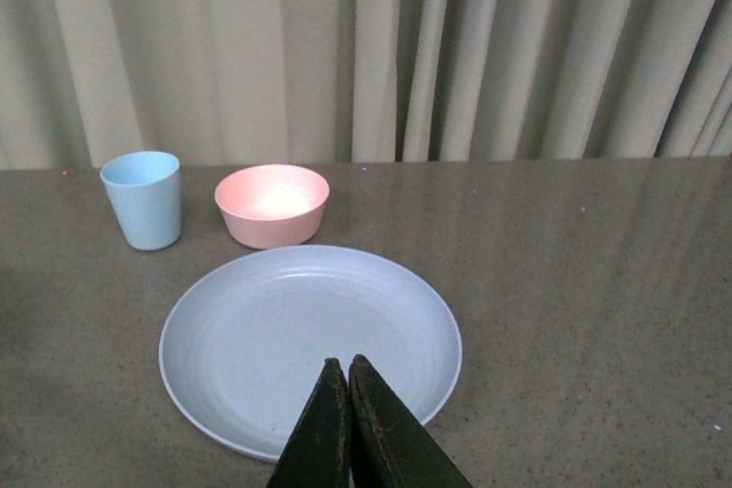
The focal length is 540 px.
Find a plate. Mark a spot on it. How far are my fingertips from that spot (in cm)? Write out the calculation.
Where the fingertips would meet: pixel (343, 370), depth ≈ 10.0 cm
Plate: pixel (249, 338), depth ≈ 42.9 cm
Forward = object depth - fingertip depth = 42.9 - 10.0 = 32.9 cm
Right of the fingertips ≈ -5.0 cm
Down from the fingertips ≈ 4.8 cm
Distance = sqrt(forward^2 + right^2 + down^2) = sqrt(32.9^2 + (-5.0)^2 + 4.8^2) = 33.6 cm
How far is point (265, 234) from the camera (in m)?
0.527
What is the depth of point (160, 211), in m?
0.526
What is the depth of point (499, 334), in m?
0.442
